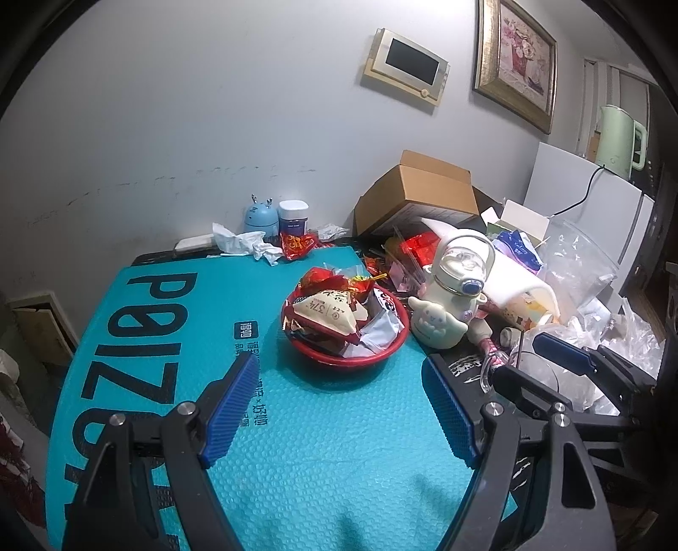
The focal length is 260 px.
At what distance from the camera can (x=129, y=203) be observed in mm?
479

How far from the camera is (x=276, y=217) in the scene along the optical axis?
595 millimetres

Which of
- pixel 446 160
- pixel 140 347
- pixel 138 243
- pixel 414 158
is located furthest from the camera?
pixel 446 160

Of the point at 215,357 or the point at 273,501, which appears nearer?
the point at 273,501

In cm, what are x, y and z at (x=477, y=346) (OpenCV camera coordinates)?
(25.0, 10.6, 41.0)

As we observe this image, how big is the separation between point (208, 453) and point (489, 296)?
39.7 centimetres

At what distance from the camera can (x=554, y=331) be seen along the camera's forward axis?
28.4 cm

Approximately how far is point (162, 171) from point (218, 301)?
0.37 meters

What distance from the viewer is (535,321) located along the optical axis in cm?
37.8

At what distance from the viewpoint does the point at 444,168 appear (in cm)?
53.3

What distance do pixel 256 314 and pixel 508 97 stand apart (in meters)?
0.99

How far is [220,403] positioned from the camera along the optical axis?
7.8 centimetres

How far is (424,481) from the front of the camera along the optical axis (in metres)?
0.22

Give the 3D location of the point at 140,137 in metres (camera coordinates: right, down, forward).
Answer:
(-0.463, -0.350, 0.401)

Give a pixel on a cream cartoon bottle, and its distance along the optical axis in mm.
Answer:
(449, 305), 348 mm

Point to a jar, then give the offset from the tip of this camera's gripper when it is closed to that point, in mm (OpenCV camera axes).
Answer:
[293, 216], offset (-104, -201, 467)

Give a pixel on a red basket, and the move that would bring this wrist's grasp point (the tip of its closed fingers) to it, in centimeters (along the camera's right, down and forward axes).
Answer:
(394, 344), offset (7.4, 4.0, 19.5)

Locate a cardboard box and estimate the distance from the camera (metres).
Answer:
[420, 191], 0.500 metres

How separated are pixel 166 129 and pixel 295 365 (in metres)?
0.58

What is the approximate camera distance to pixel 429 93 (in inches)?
20.72

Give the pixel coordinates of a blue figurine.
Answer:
(259, 217)

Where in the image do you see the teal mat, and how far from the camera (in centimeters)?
(322,445), 26.0 centimeters

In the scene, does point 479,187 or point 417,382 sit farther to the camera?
point 479,187
